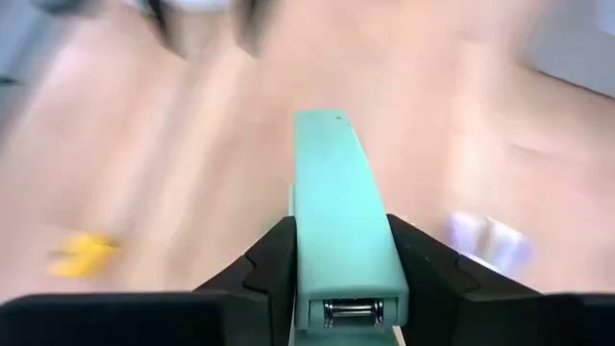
How far do you reckon the point at (276, 235) is from the point at (450, 70)? (in metres) Roughly is fine. Reply in plain English. -> My estimate is 0.26 m.
In this image, is the point at (169, 170) over 0.66 m away from the camera? -> Nope.
Work out how far the point at (88, 117) is from the camera's viewpoint. (in metres) Roughly is fine. Reply in plain English. -> 0.29 m.
Find the real distance, not the image one, between the point at (169, 170) and the point at (88, 117). (in metres) Roughly is fine. Reply in plain English. -> Roughly 0.10 m in a straight line.
